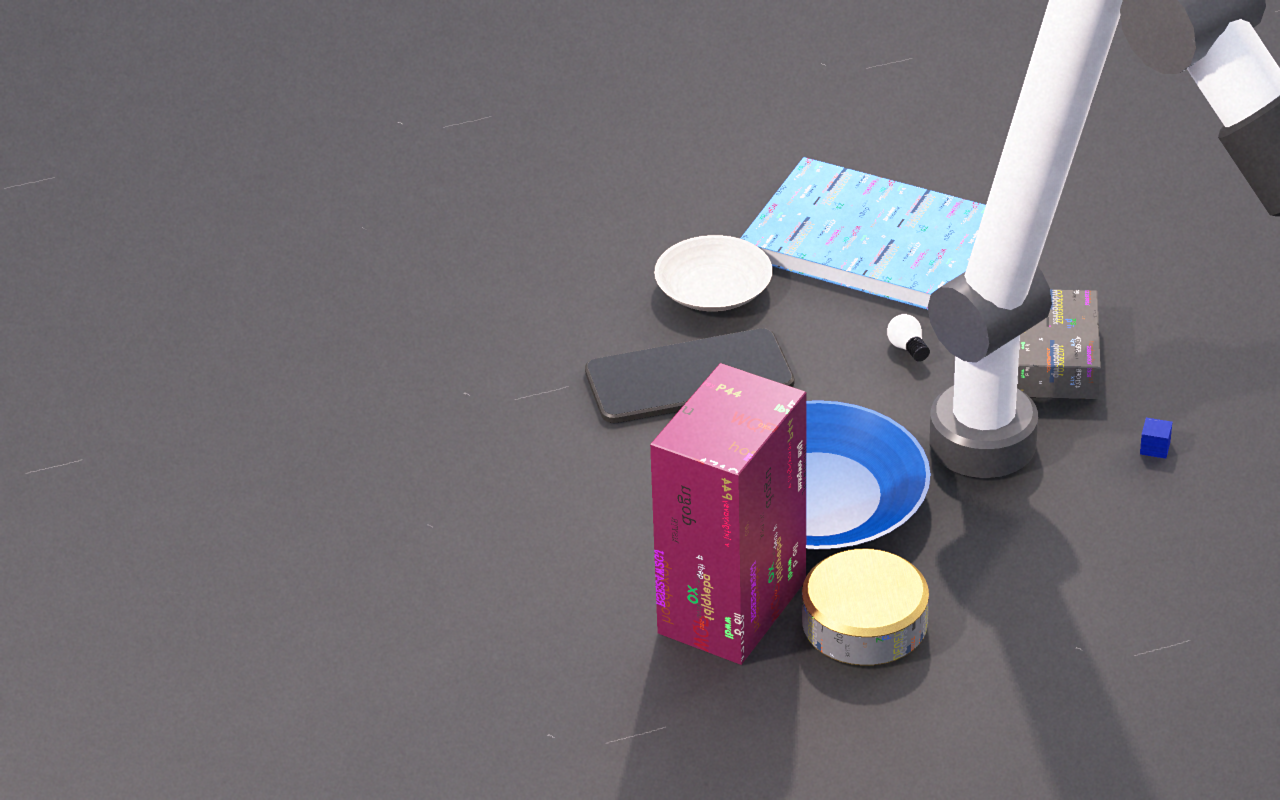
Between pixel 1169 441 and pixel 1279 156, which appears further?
pixel 1169 441

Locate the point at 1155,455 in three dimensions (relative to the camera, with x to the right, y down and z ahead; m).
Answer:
(0.370, 0.040, 2.272)

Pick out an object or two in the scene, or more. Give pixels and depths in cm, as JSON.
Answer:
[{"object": "bowl", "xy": [713, 272], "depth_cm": 244.8}, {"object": "box", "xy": [729, 512], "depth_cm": 204.0}]

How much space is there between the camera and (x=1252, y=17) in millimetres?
1875

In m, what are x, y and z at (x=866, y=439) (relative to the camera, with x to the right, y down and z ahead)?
(0.163, 0.028, 2.278)

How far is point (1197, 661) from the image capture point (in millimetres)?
2113

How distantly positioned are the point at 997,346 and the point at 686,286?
1.091 feet

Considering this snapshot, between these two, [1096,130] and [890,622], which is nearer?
[890,622]

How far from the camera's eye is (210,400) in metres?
2.355

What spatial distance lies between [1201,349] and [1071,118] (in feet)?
1.270

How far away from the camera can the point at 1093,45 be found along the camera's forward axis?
1984 mm

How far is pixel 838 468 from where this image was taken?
7.441 ft

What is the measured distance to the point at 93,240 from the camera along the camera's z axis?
8.242 feet

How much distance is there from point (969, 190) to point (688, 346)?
0.302m

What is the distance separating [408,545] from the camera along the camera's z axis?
87.63 inches

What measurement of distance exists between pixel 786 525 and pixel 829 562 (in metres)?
0.050

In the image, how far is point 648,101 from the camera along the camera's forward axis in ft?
8.649

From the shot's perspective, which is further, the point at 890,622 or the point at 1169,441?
the point at 1169,441
